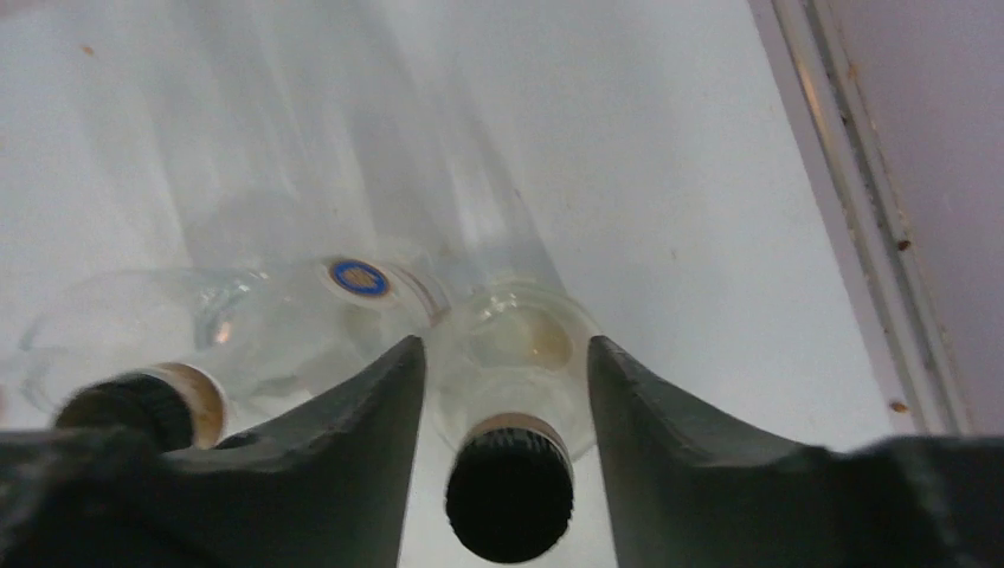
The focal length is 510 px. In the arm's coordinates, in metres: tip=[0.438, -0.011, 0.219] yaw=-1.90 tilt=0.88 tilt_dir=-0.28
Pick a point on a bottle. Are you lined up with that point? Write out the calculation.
Bottle: pixel (507, 428)
Where the gripper would land if it went straight down: (525, 307)
Gap right in the picture ~ 0.004 m
Gap up in the picture ~ -0.014 m
Picture right, in the arm's axes = (cos(yaw), sin(yaw)) = (cos(-1.90), sin(-1.90)) = (-0.323, -0.946)
Picture up, in the arm's axes = (-sin(yaw), cos(yaw)) = (0.946, -0.323)
Move = gap right * picture right + gap up * picture up = 0.004 * (-0.323, -0.946) + (-0.014) * (0.946, -0.323) = (-0.015, 0.001) m
New position = tip + move = (0.438, -0.011) + (-0.015, 0.001) = (0.423, -0.010) m
Length of the move = sqrt((-0.015)**2 + 0.001**2) = 0.015 m
Lined up (within 0.02 m)? 0.015 < 0.02, so yes
